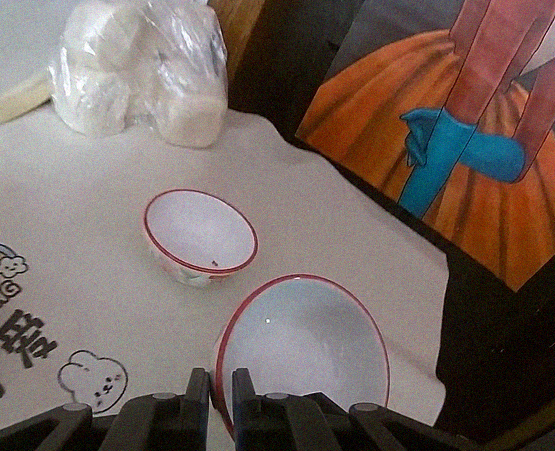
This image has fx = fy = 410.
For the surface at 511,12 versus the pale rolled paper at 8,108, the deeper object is the surface at 511,12.
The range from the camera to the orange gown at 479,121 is 0.692 meters.
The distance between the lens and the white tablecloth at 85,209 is 0.315 meters.
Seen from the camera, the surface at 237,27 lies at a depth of 0.535 meters.
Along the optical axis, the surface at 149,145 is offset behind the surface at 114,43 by 0.084 meters.
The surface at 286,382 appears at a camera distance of 0.176 meters.
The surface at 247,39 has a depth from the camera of 0.547 meters.
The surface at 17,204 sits 0.282 meters from the camera.
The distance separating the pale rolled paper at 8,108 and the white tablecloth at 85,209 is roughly 0.155 meters.
